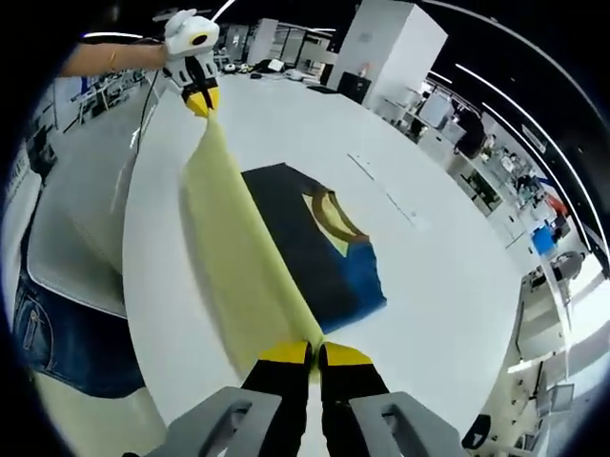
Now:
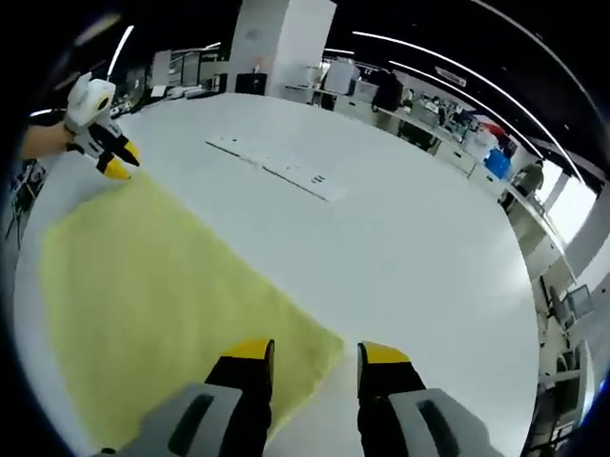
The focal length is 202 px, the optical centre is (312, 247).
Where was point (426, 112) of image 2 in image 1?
[501, 166]
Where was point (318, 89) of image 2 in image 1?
[413, 113]
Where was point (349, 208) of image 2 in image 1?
[425, 236]
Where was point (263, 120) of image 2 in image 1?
[380, 148]
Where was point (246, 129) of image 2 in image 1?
[371, 153]
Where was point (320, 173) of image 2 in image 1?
[415, 210]
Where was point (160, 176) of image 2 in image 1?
[325, 170]
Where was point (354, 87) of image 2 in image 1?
[444, 124]
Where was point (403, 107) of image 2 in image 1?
[482, 153]
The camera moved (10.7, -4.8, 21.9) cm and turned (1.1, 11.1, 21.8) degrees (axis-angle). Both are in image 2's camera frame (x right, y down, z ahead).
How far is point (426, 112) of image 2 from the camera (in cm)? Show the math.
Match in image 1: (501, 166)
Lens distortion: too large to triangulate
Depth by eye: about 226.8 cm
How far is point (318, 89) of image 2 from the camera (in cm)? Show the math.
Match in image 1: (413, 113)
Lens distortion: too large to triangulate
Depth by eye: about 176.5 cm
